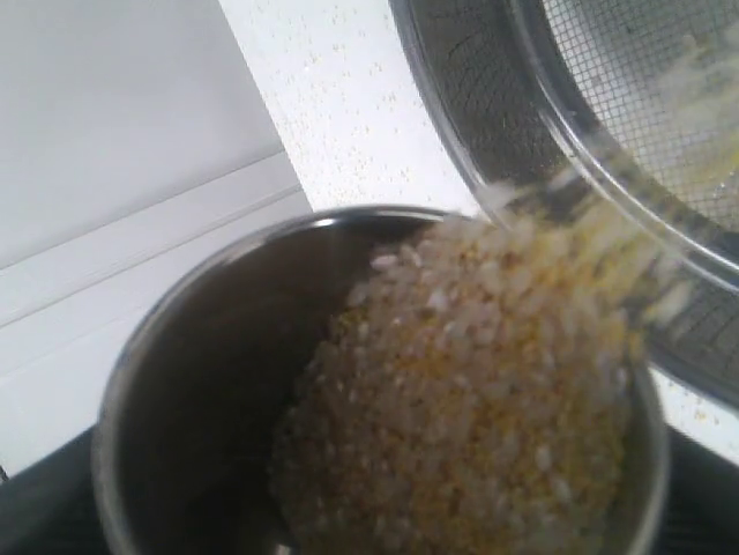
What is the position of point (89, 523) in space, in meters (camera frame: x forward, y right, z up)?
(0.071, -0.034, -0.034)

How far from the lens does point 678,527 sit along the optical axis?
0.069 meters

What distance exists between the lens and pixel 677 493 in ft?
0.228

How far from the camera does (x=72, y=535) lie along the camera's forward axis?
0.222ft

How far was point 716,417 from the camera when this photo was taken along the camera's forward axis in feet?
0.679

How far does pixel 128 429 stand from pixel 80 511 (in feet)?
0.043

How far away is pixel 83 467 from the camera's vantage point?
0.239ft

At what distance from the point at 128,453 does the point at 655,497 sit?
7.0 centimetres

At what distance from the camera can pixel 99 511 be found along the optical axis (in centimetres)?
7.2

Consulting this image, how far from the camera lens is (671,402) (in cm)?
22.0

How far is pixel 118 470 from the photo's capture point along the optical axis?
2.97 inches

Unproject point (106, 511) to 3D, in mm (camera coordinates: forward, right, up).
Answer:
(72, -32, -33)

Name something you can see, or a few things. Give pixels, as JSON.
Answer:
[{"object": "tilted steel cup", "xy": [198, 383]}]
